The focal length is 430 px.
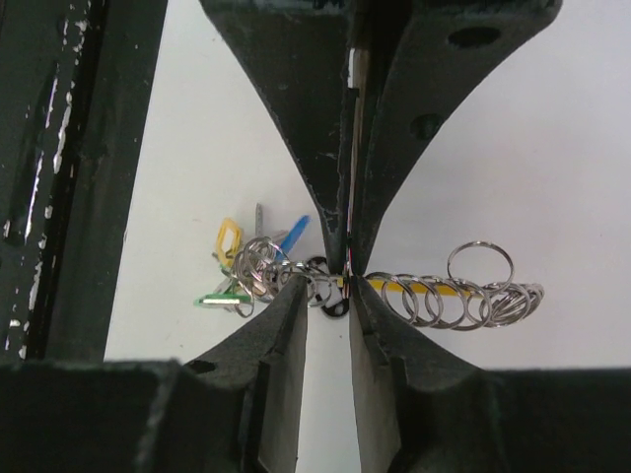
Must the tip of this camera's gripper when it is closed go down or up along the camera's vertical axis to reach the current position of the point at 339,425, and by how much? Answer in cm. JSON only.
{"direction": "down", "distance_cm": 12.1}

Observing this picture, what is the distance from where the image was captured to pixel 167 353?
10.68 inches

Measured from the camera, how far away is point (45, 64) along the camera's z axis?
0.25 m

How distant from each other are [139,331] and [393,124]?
9.01 inches

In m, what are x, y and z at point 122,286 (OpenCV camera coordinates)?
(-0.118, 0.031, 0.264)

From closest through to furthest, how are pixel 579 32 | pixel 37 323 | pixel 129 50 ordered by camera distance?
pixel 37 323, pixel 129 50, pixel 579 32

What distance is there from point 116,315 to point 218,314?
6.1 centimetres

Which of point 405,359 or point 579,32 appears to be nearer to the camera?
point 405,359

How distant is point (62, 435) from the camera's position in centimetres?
3.1

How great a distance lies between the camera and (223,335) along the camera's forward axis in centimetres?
28.3

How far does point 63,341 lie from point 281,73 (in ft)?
0.84

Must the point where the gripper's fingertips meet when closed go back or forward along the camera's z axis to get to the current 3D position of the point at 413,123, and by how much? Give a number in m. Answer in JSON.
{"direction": "back", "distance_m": 0.054}

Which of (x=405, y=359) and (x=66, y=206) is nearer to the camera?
(x=405, y=359)

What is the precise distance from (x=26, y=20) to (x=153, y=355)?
0.21m

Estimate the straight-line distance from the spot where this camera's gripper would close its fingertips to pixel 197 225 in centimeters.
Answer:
15.3

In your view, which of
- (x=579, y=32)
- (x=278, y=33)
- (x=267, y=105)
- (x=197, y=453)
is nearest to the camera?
(x=197, y=453)

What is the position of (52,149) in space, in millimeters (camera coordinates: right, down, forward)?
(-152, -50, 250)

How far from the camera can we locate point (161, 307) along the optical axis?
0.27 m

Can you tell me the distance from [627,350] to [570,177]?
0.18 meters

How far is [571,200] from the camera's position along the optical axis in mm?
381

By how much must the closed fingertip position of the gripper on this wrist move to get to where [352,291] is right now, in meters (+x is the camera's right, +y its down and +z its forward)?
(0.008, 0.001, -0.011)

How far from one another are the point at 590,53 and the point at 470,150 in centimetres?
17.3

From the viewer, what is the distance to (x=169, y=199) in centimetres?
27.2

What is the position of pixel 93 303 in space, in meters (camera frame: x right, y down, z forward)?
(-0.137, 0.041, 0.267)

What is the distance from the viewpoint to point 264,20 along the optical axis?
64 mm

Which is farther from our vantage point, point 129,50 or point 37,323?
point 129,50

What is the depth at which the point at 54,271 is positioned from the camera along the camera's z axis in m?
0.26
